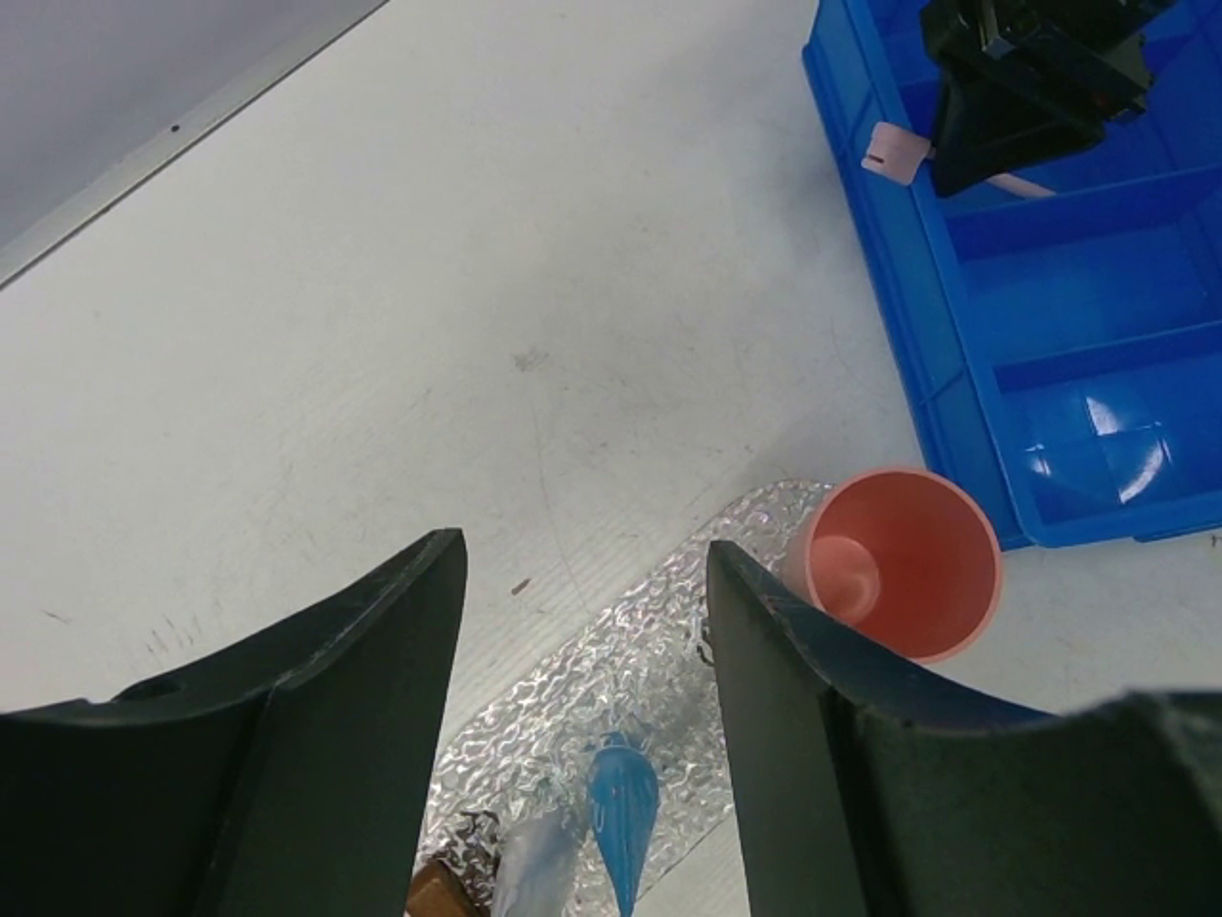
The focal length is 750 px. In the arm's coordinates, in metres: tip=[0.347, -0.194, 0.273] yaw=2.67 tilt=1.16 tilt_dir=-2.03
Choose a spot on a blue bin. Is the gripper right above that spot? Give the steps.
Blue bin: at (1054, 325)
Where the gripper would land: (613, 631)
Gap right in the image ≈ 0.254 m
Gap up in the image ≈ 0.174 m
Image right, in the arm's axes = (cos(yaw), sin(yaw)) = (cos(2.67), sin(2.67)) = (-0.891, 0.454)
Image up, in the arm's axes = (-sin(yaw), cos(yaw)) = (-0.454, -0.891)
Move = gap right × image right + gap up × image up = 0.254 × (-0.891, 0.454) + 0.174 × (-0.454, -0.891) = (-0.305, -0.040) m
Target = tip + move = (0.347, -0.194) + (-0.305, -0.040) = (0.042, -0.234) m
Distance to move = √((-0.305)² + (-0.040)²) = 0.308 m
Lined up (within 0.02 m)? 0.308 ≥ 0.02, so no
